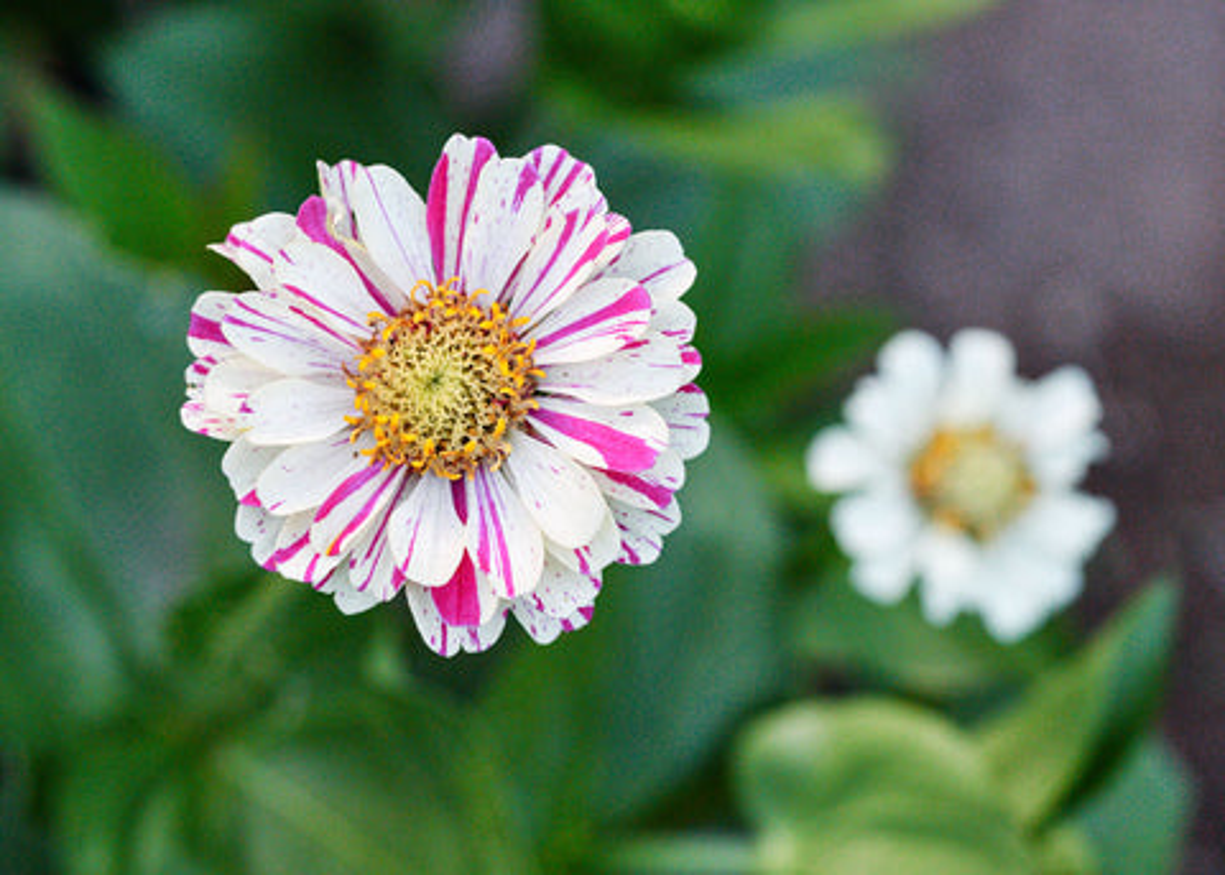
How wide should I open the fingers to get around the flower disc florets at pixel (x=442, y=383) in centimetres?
around 2.5 cm
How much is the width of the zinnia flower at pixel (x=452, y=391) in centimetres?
around 6.3 cm
